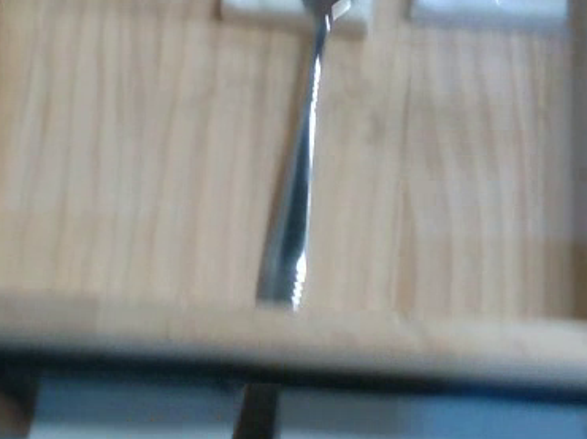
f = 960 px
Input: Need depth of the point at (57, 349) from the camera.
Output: Roughly 359 mm.
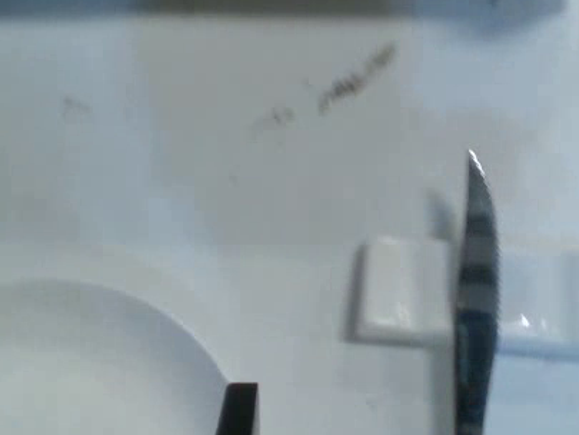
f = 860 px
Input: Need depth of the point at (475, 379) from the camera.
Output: Roughly 343 mm.
